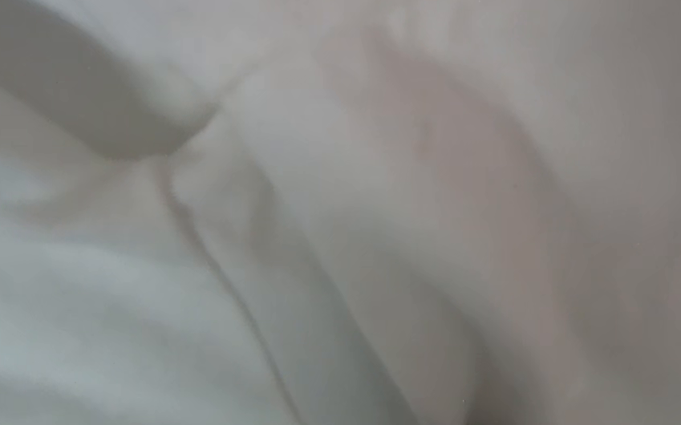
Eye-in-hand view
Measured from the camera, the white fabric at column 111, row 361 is 9.5 cm away.
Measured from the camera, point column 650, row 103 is 8.6 cm away.
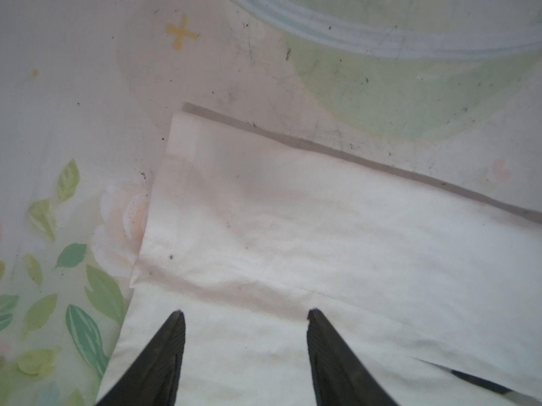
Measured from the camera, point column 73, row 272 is 16.4 cm away.
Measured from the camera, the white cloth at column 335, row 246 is 17.4 cm away.
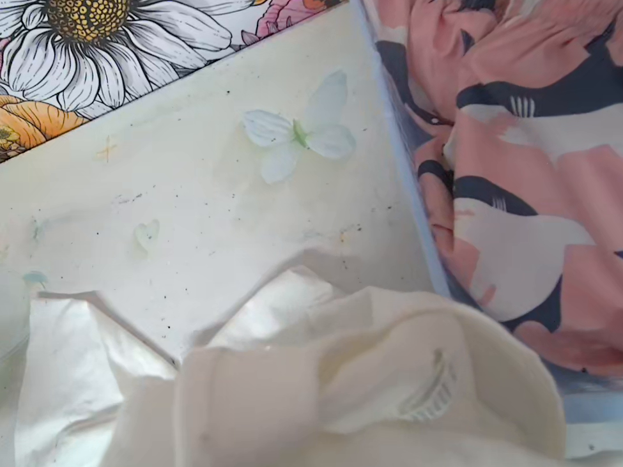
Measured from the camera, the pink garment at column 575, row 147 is 26.6 cm away.
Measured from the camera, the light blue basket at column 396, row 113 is 30.6 cm away.
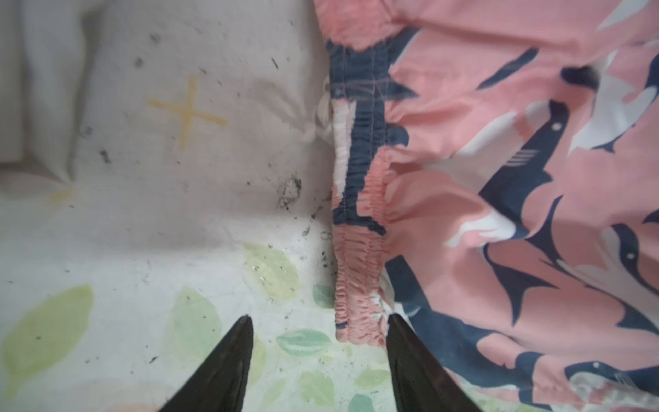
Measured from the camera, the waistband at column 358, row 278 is 12.4 cm away.
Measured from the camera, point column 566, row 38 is 11.0 cm away.
